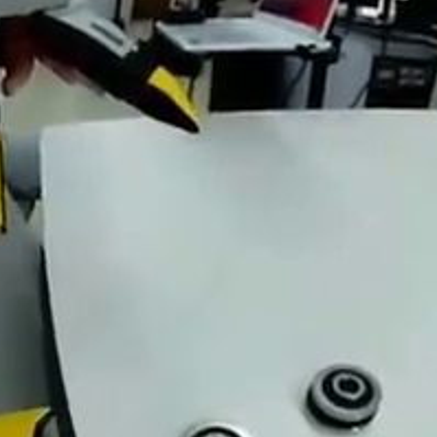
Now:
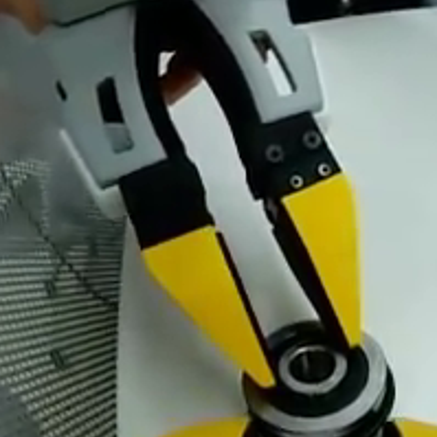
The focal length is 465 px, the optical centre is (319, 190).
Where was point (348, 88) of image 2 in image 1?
[218, 211]
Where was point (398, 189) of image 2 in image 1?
[258, 318]
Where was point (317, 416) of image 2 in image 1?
out of view
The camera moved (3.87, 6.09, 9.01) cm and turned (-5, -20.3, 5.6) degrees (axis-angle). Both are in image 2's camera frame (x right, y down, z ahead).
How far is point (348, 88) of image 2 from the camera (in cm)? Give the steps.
Same point in image 1: (218, 211)
Lens distortion: small
Without the rotation = (218, 211) rotated by (5, 20.3, -5.6) degrees = (385, 172)
Disparity in y = 172 - 88 = 84 px
Pixels from centre = 172 - 190 = -18 px
Depth = (focal length * move down - pixels from centre * move ahead) / disparity = (465 * 6.09 - (-18) * 9.01) / 84 = (2831.85 - (-162.18)) / 84 = 2994.03 / 84 = 35.6 cm
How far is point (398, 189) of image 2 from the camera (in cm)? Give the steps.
Same point in image 1: (258, 318)
Lens distortion: too large to triangulate
Depth by eye: about 22.7 cm
